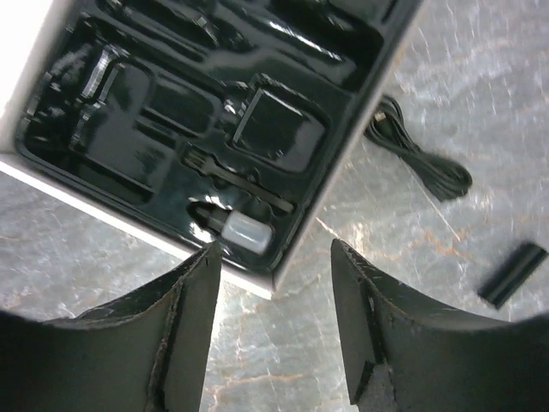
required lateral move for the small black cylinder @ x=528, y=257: Right.
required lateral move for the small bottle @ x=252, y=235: Left.
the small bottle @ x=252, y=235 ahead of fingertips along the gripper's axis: 5.1cm.
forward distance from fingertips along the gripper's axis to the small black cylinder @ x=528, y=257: 6.8cm.
